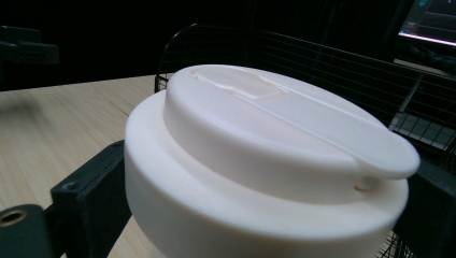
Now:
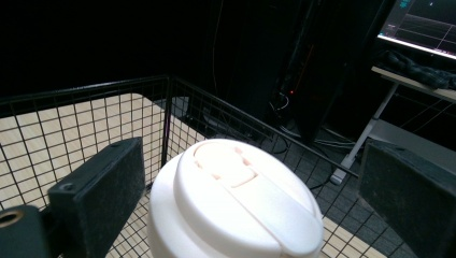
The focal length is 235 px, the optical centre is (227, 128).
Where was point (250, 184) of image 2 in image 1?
moved
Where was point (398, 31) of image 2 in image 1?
[419, 28]
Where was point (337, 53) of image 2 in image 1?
[359, 50]
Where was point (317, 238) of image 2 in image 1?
moved
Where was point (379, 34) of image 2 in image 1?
[399, 32]
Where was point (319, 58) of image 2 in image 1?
[343, 57]
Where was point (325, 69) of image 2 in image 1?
[349, 66]
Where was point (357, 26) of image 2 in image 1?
[378, 24]
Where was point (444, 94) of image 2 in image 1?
out of view
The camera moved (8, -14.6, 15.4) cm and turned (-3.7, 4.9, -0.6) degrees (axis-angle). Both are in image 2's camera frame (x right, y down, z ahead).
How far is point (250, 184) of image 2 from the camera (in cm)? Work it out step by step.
Same point in image 1: it moved, so can't triangulate
Estimated depth ~ 10.9 cm
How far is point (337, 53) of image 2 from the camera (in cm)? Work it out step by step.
Same point in image 1: (359, 50)
Lens distortion: small
Corrected for the turn = (359, 50) rotated by (3.7, -4.9, 0.6) degrees = (337, 38)
Disparity in y = 38 - 53 = -15 px
Pixels from centre = 38 - 128 = -90 px
Depth = (focal length * move down - pixels from centre * move ahead) / disparity = (235 * (-14.6) - (-90) * 15.4) / (-15) = (-3431 - (-1386)) / (-15) = -2045 / (-15) = 136.3 cm
